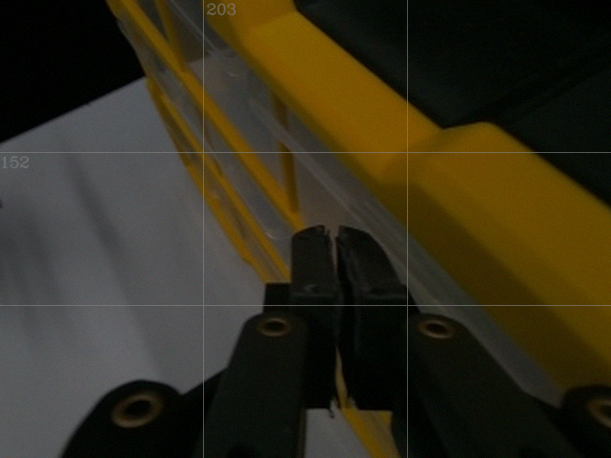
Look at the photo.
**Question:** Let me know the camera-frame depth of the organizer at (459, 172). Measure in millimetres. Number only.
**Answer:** 63

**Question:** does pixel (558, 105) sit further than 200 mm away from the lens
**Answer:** No

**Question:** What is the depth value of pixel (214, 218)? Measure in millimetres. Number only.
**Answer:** 440

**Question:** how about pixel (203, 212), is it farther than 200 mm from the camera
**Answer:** Yes

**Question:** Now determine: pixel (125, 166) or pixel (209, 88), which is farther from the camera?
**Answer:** pixel (125, 166)

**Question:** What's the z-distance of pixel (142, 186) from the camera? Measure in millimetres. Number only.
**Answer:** 479

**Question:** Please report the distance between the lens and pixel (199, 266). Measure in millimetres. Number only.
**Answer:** 417

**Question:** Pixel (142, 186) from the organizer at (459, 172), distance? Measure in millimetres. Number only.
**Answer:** 470

